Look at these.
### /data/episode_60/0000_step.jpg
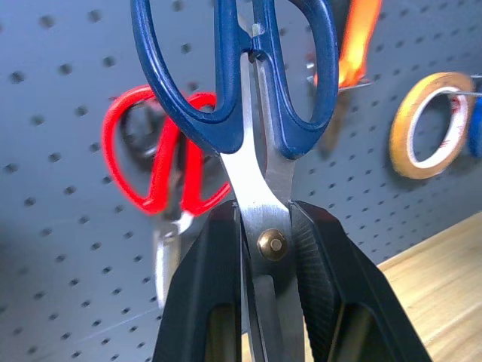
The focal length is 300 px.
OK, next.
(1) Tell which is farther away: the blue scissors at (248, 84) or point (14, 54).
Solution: Point (14, 54) is more distant.
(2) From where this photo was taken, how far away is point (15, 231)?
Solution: I'd estimate 189 millimetres.
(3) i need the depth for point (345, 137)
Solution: 266 millimetres or so.
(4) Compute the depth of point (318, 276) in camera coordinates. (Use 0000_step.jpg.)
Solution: Looks like 70 millimetres.
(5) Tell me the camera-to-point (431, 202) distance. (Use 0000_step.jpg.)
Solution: The depth is 374 millimetres.
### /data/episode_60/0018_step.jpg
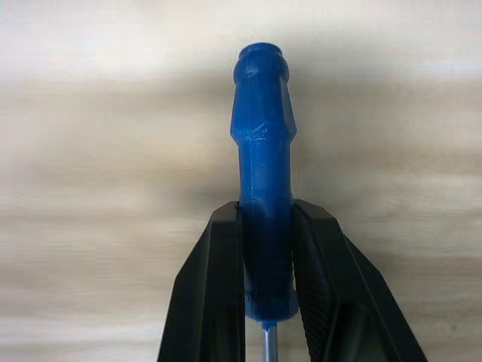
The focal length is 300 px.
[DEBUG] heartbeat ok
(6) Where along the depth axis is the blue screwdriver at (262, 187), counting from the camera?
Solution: Approximately 85 millimetres.
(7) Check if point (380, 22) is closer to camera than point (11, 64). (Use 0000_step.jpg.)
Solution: nope
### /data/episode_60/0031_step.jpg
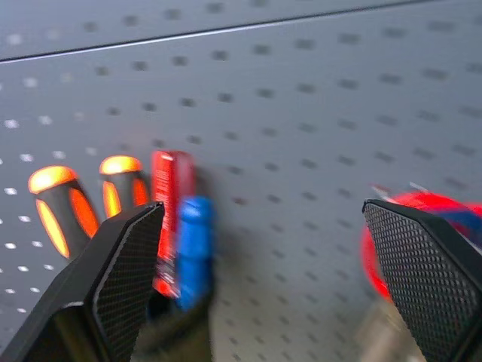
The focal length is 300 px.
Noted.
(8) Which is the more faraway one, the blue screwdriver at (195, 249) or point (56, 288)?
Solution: The blue screwdriver at (195, 249) is deeper.
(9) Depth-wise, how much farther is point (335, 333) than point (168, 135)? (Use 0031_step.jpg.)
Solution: 47 millimetres farther.
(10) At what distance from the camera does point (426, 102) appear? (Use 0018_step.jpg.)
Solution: Estimated at 113 millimetres.
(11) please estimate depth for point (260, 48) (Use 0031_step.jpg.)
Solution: Somewhere near 170 millimetres.
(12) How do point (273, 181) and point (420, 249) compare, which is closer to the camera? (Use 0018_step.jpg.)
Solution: The closer one is point (273, 181).
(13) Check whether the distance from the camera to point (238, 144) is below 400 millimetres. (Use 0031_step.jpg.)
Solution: yep
